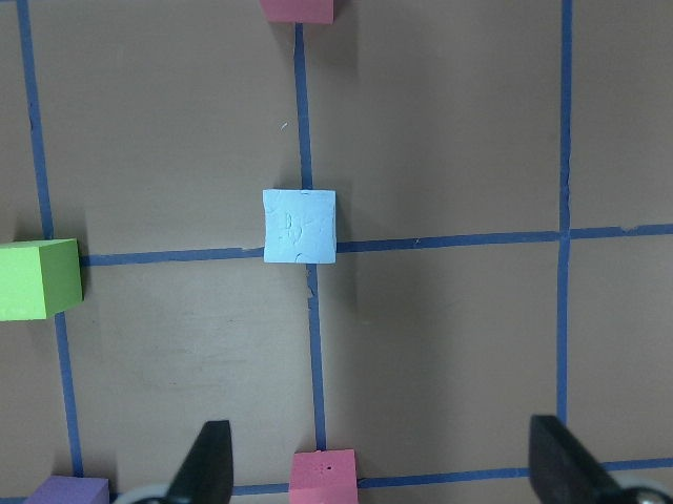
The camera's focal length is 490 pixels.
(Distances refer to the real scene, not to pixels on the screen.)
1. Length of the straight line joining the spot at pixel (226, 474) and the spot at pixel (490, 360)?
38.1 centimeters
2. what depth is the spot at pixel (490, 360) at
47.3 centimeters
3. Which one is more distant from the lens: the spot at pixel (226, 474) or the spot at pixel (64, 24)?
the spot at pixel (64, 24)
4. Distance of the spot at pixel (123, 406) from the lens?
47.2 centimeters
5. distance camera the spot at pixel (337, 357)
47.0 centimeters
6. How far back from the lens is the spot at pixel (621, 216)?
45.9 centimeters
